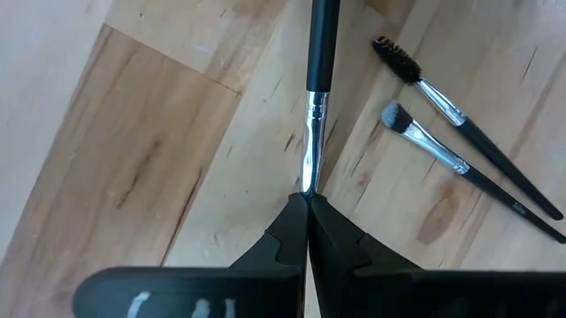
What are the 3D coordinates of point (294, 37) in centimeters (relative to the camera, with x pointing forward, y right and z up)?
(9.6, 0.3, 4.2)

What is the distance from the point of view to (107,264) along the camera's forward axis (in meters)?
0.093

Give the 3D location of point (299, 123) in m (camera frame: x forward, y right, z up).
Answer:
(0.103, 0.005, 0.014)

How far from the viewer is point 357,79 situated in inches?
4.20

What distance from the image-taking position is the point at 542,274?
0.036 meters

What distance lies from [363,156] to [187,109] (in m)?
0.069

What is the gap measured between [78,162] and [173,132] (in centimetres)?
2.8

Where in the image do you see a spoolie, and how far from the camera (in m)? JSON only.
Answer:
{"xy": [415, 74], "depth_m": 0.108}

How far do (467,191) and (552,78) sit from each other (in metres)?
0.070

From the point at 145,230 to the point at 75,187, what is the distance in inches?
0.95

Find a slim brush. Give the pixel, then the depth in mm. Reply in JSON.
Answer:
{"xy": [317, 53], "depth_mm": 91}

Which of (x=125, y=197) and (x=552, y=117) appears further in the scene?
(x=552, y=117)

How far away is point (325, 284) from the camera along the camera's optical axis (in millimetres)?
79

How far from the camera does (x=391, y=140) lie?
11.8cm

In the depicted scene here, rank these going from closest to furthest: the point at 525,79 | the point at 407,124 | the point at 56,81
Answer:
the point at 56,81
the point at 407,124
the point at 525,79

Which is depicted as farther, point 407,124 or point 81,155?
point 407,124

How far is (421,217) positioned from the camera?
0.133 meters

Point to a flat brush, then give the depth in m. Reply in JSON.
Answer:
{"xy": [442, 154], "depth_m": 0.124}

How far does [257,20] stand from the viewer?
0.091 m

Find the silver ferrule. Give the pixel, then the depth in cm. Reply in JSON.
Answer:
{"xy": [309, 177], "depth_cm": 10.6}

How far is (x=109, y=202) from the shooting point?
0.292 feet
